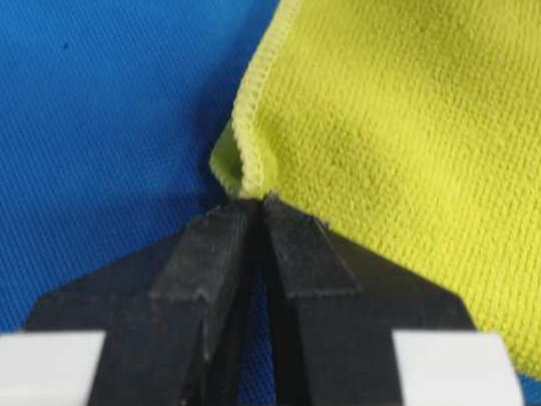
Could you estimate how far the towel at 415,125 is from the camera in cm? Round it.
About 16 centimetres.
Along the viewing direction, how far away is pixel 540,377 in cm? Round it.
About 14 centimetres.
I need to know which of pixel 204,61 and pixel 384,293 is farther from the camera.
Pixel 204,61.
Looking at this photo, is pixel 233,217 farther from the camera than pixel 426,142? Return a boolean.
False
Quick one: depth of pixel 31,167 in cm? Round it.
About 14 centimetres.
